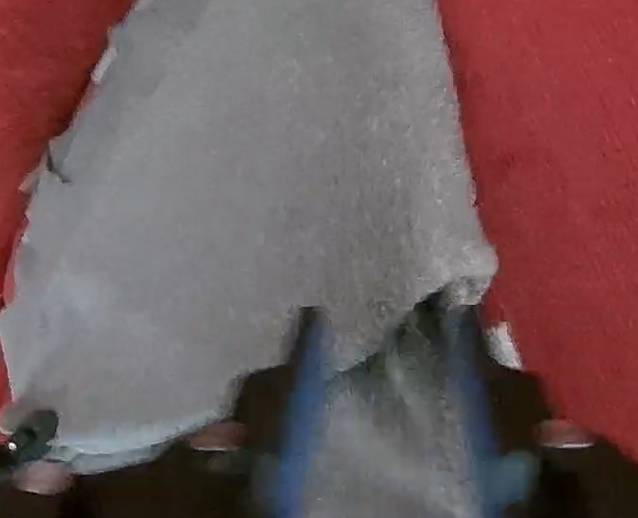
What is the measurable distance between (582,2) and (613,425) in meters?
0.107

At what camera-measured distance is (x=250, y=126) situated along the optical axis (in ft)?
0.676

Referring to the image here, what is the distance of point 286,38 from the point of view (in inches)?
7.65

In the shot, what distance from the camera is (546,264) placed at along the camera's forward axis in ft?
0.442

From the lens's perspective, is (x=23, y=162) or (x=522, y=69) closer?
(x=522, y=69)

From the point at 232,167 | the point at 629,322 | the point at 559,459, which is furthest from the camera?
the point at 232,167

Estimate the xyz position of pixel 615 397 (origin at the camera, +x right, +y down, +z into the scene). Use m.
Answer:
(0.067, 0.035, 0.120)

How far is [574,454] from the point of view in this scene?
0.079 m

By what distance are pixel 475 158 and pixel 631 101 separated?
0.148 feet

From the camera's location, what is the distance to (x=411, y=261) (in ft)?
0.476

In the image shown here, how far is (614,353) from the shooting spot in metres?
0.121

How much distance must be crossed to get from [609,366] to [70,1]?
298mm

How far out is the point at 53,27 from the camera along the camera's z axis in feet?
0.925

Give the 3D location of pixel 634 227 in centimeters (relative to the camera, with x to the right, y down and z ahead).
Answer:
(7.2, -0.5, 11.9)

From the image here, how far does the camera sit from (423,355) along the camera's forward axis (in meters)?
0.152

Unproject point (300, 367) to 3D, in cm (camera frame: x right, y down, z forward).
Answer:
(-0.4, 2.0, 10.8)

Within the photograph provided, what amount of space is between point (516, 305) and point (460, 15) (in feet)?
0.278

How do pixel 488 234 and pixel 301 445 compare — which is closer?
pixel 301 445

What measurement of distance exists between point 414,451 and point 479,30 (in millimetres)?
119

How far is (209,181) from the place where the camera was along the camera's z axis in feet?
0.733

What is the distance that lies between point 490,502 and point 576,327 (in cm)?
6.1

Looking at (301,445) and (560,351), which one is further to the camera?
(560,351)

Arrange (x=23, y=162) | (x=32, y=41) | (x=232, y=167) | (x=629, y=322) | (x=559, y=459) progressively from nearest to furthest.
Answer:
(x=559, y=459)
(x=629, y=322)
(x=232, y=167)
(x=32, y=41)
(x=23, y=162)
